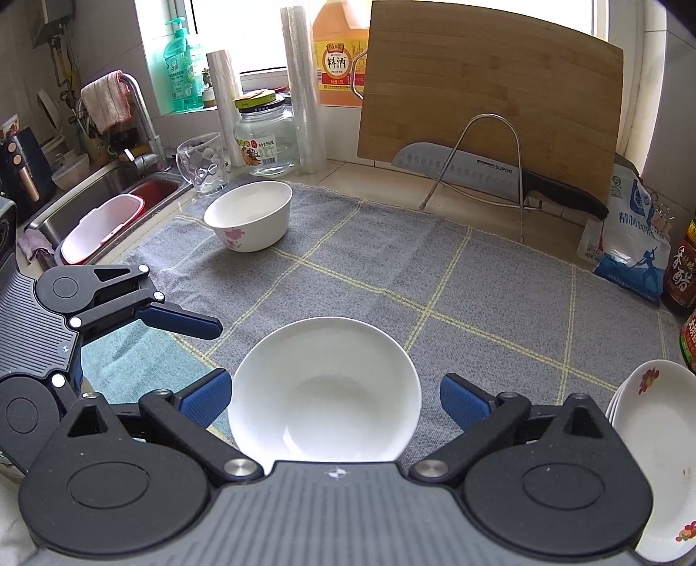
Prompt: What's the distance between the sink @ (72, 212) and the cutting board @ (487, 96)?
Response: 112.7cm

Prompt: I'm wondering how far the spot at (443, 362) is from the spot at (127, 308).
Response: 24.3cm

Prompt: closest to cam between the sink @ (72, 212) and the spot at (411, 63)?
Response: The spot at (411, 63)

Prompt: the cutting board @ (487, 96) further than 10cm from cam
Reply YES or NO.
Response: YES

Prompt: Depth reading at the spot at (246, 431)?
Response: 16.4cm

